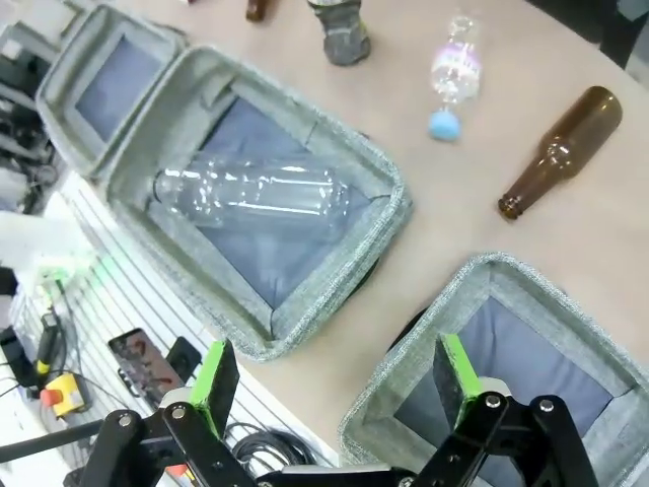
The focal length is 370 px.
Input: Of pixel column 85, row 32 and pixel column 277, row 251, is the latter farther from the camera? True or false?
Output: false
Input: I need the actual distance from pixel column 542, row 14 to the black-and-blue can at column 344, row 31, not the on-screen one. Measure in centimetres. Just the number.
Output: 27.7
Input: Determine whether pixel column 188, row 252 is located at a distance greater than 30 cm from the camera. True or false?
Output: true
